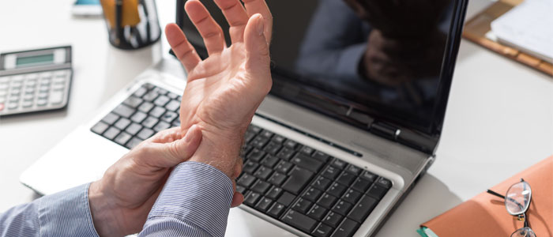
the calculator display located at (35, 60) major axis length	4.9 centimeters
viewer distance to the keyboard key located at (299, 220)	88.2 centimeters
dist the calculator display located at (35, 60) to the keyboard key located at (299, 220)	45.9 centimeters
